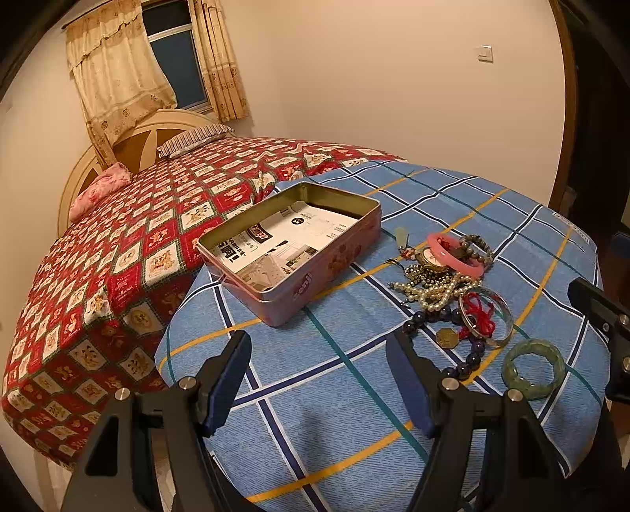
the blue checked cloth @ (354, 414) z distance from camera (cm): 15.2
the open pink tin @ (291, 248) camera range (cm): 31.2
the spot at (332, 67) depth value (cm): 133.4
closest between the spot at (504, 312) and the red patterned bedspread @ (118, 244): spot at (504, 312)
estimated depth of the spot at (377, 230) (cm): 30.1
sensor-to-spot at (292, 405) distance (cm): 16.3
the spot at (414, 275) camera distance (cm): 24.0
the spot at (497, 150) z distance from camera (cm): 87.3
